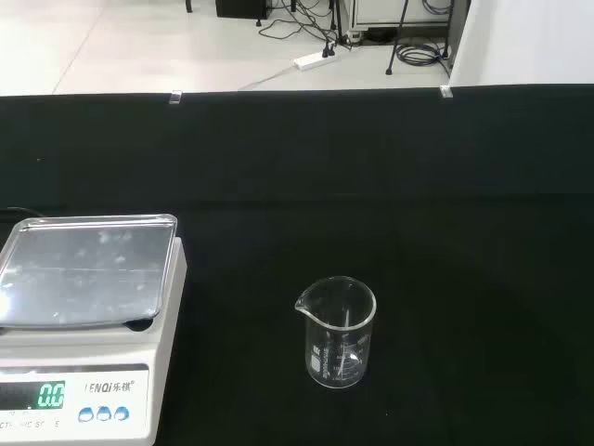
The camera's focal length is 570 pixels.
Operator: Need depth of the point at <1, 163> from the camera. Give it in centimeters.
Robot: 87.0cm
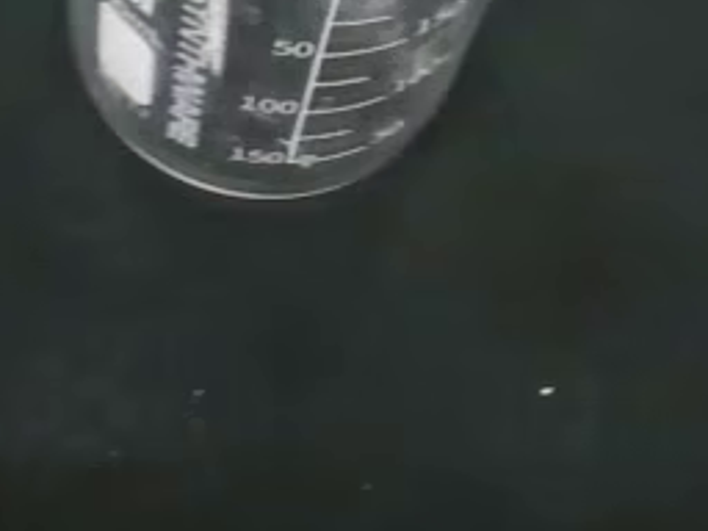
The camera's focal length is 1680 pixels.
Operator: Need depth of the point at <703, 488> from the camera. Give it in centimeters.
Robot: 26.1cm
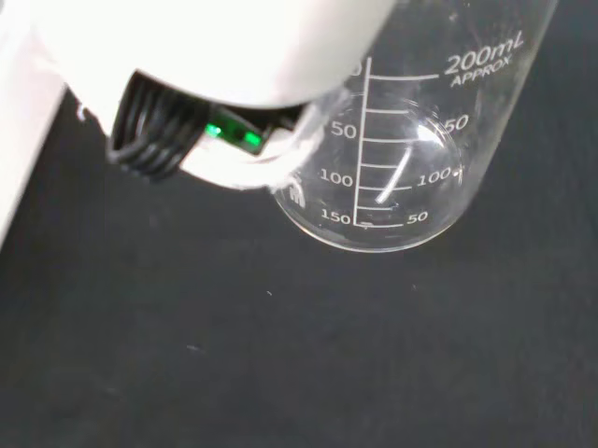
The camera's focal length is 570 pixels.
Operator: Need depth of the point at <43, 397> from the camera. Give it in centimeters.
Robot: 22.6cm
